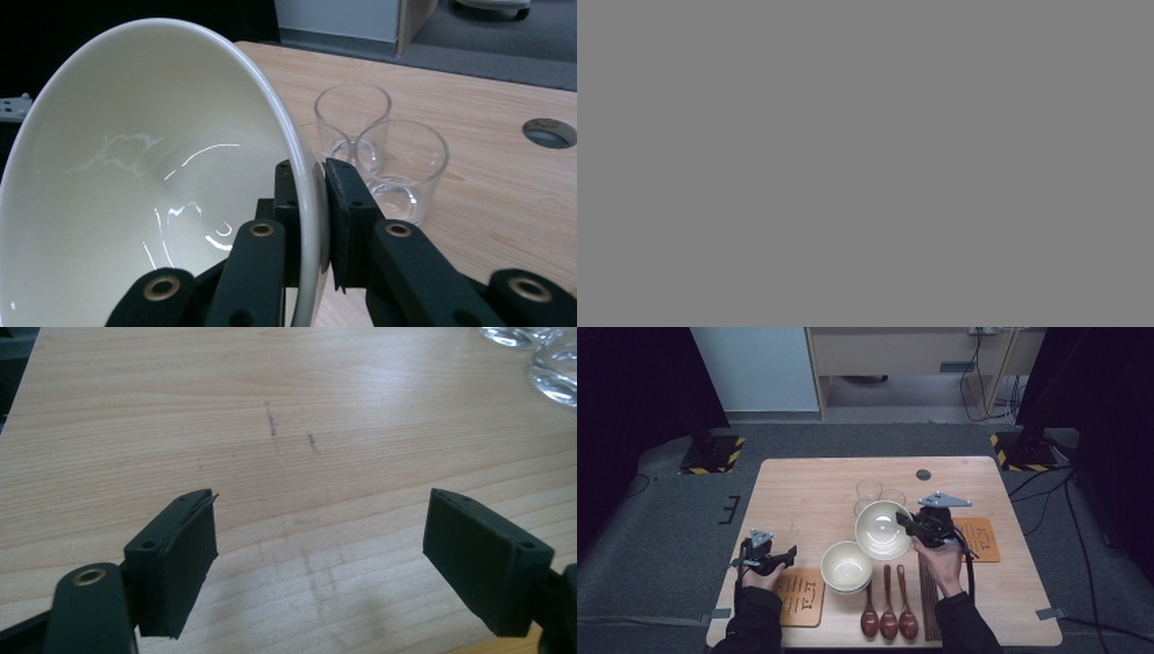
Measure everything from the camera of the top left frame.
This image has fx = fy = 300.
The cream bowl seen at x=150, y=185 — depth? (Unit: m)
0.172
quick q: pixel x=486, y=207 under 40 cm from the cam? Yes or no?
Yes
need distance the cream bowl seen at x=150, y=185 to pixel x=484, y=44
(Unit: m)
1.745
